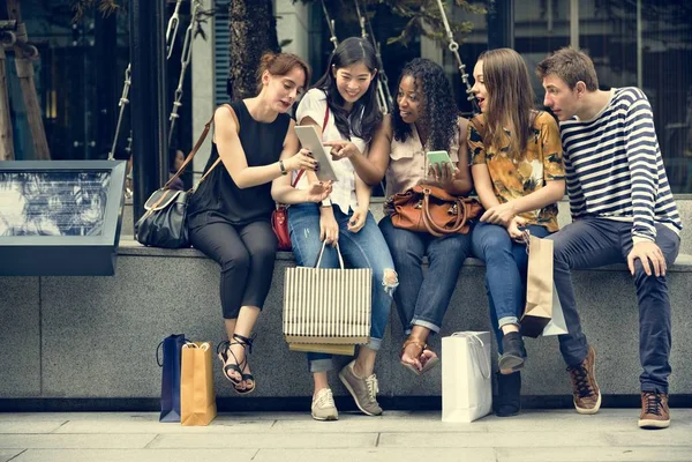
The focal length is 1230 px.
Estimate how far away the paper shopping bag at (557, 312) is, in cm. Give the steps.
Opposite edges: (555, 286), (542, 336)
True size ≈ 25.0 cm
Size in the image = sqrt((555 - 542)^2 + (336 - 286)^2) = 52 px
Distance = focal length * true size / size in the image = 1230 * 25.0 / 52 = 591.3 cm
